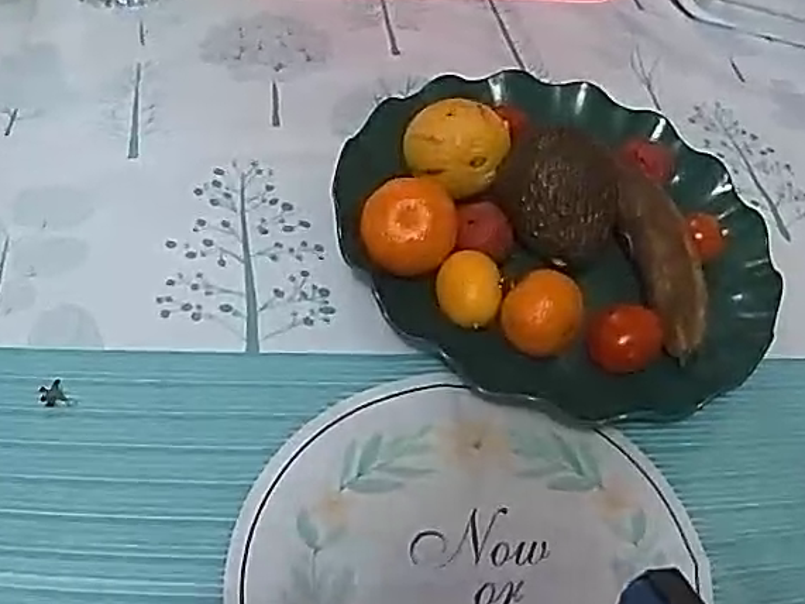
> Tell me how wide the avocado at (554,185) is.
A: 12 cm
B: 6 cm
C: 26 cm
B
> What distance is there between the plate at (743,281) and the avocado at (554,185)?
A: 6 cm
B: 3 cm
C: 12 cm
C
